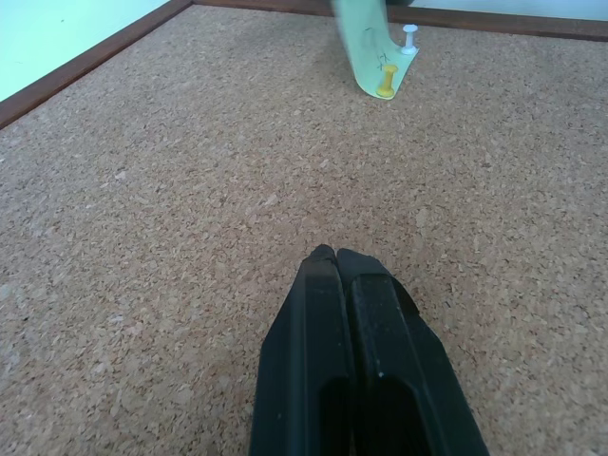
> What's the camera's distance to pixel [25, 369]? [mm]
96mm.
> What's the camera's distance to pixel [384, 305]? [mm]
71mm.
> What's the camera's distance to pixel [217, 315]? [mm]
102mm.
